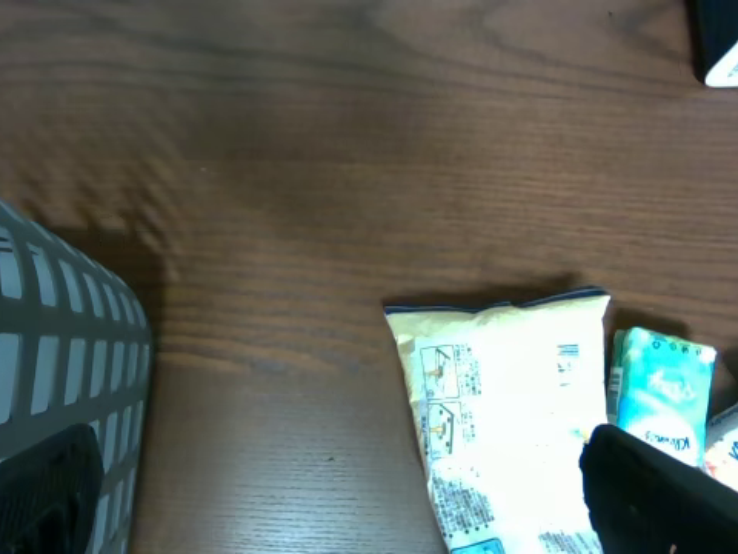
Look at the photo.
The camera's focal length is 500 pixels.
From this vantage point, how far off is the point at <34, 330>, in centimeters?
16 cm.
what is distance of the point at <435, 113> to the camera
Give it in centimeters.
35 cm.
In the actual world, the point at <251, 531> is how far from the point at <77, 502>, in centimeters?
25 cm.
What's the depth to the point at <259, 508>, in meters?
0.31 m.
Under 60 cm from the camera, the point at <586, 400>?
Yes.
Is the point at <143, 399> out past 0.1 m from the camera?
Yes.
